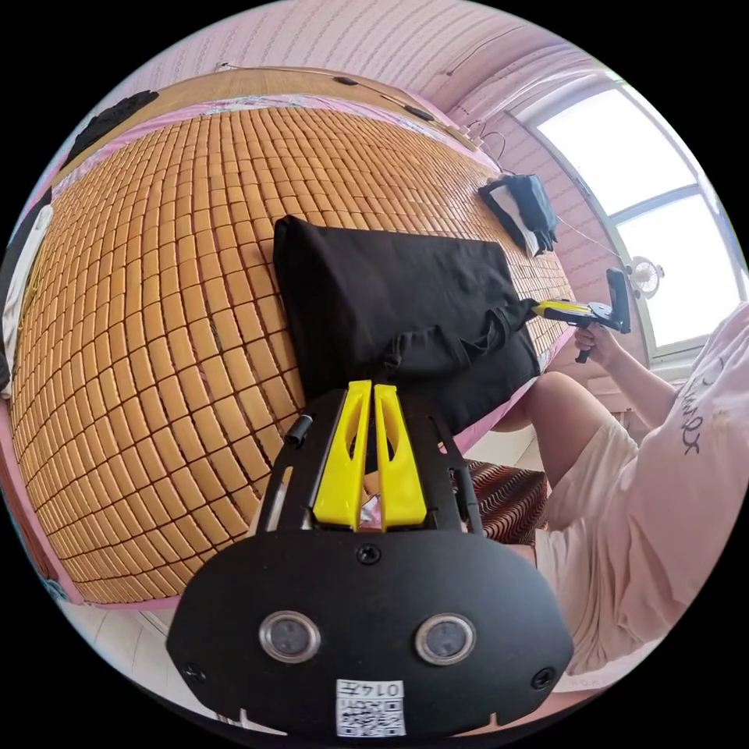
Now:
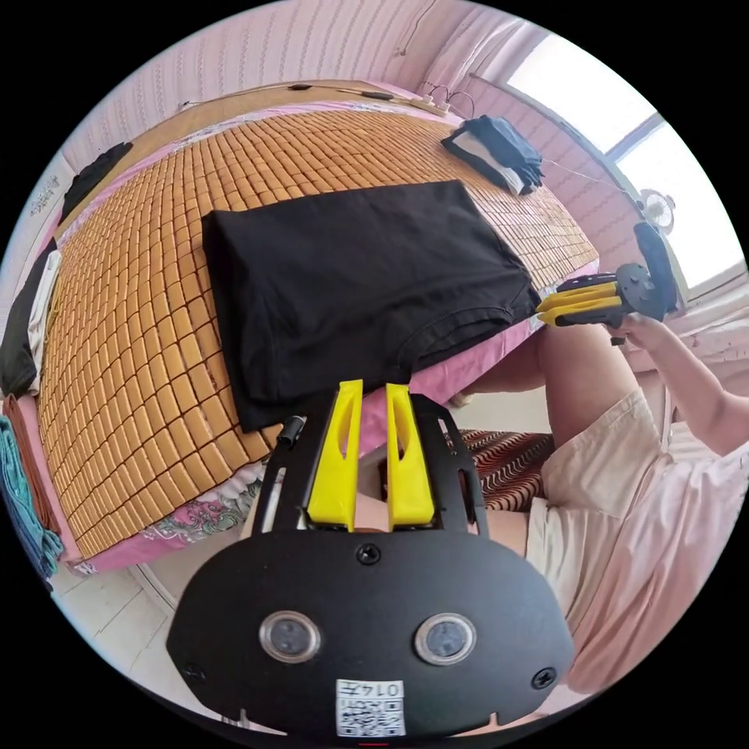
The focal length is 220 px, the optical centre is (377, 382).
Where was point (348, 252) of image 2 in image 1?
[422, 314]
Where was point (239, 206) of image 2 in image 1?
[304, 214]
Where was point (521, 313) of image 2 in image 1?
[526, 378]
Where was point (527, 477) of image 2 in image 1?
[510, 505]
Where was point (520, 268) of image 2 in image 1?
[530, 337]
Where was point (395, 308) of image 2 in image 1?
[454, 378]
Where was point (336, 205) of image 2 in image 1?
[408, 250]
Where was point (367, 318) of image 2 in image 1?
[435, 387]
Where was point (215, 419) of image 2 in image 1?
hidden
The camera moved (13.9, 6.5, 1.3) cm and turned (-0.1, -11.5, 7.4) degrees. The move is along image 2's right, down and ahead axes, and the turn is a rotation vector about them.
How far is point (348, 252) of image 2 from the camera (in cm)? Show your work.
Same point in image 1: (422, 314)
Lens distortion: too large to triangulate
Depth by eye ≈ 25.3 cm
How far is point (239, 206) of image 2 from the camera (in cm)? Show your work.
Same point in image 1: (304, 214)
Lens distortion: too large to triangulate
Depth by eye ≈ 23.6 cm
